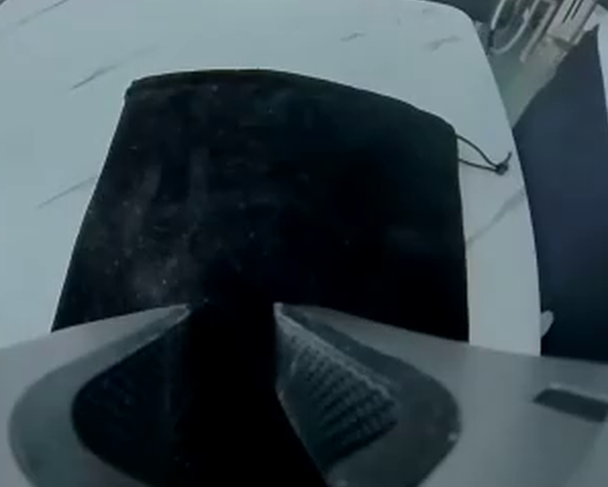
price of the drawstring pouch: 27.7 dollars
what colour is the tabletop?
it's white with some grey streaks.
camera to pixel (x=19, y=182) distance pls
Tell me briefly.
About 17.6 centimetres.
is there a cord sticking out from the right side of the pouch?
yes, a thin cord sticks out on the right.
Camera-to-pixel (x=478, y=194) range? Tell me briefly.
It's roughly 21.2 centimetres from the lens.
Find the distance between pixel (x=205, y=133) and the black bag at (x=274, y=180). Tell me briefly.
Roughly 5.0 centimetres in a straight line.
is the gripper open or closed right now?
it's open
Find the distance between the black bag at (x=274, y=180) and the camera. Tell me briefly.
Depth: 15.3 centimetres.
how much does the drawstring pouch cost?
27.7 dollars
